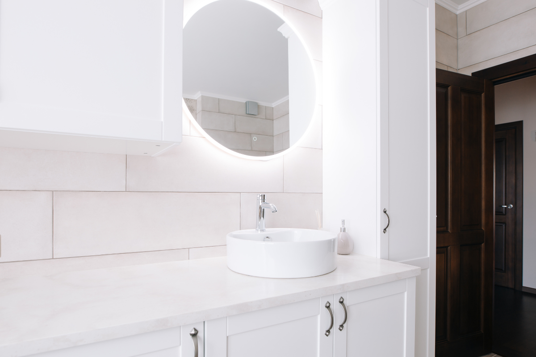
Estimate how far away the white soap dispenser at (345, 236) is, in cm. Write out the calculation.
Edge pixels: (343, 219), (342, 254)
True span ≈ 16.3 cm
Span in the image = √((343 - 342)² + (254 - 219)²) = 35 px
Focal length ≈ 320 px
Distance = focal length · true span / span in the image = 320 · 16.3 / 35 = 149.0 cm
